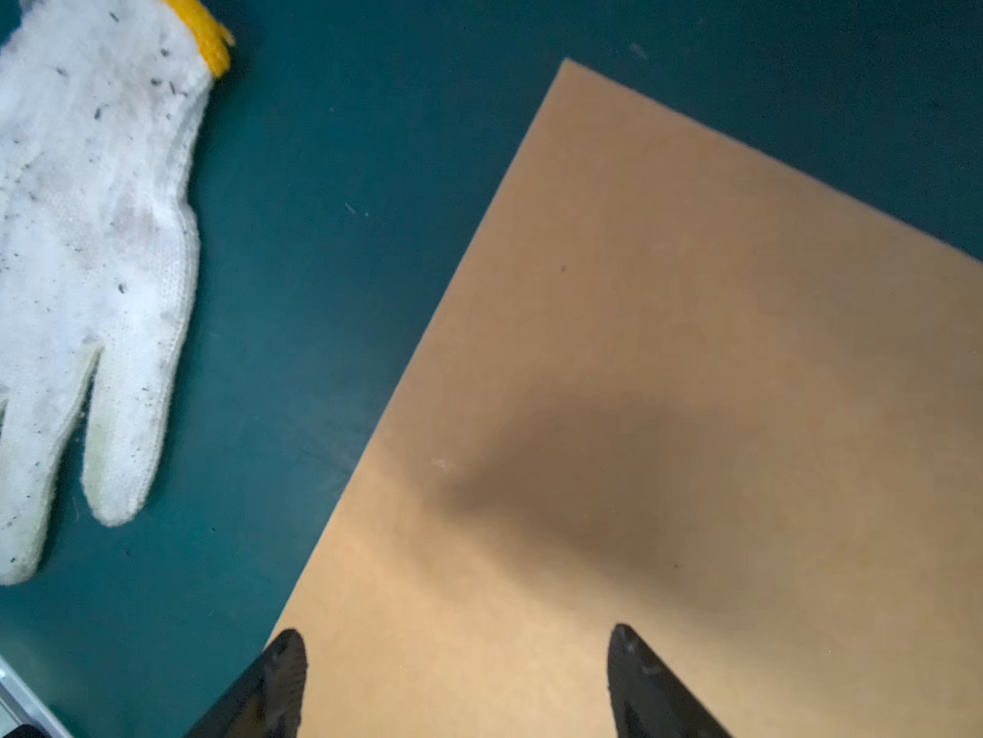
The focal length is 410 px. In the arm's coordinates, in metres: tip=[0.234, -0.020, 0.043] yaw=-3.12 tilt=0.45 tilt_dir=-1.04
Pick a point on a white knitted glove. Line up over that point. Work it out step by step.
White knitted glove: at (32, 269)
Going straight down, the gripper lands at: (480, 562)
Error right in the picture ≈ -0.170 m
Error up in the picture ≈ 0.093 m
Picture right, in the arm's axes = (cos(yaw), sin(yaw)) = (cos(-3.12), sin(-3.12)) = (-1.000, -0.022)
Picture up, in the arm's axes = (-sin(yaw), cos(yaw)) = (0.022, -1.000)
Move = error right × picture right + error up × picture up = -0.170 × (-1.000, -0.022) + 0.093 × (0.022, -1.000) = (0.172, -0.089) m
Goal = tip + move = (0.234, -0.020) + (0.172, -0.089) = (0.406, -0.109) m
Length of the move = √(0.172² + (-0.089)²) = 0.194 m
Lined up already (within 0.02 m)? 0.194 ≥ 0.02, so no
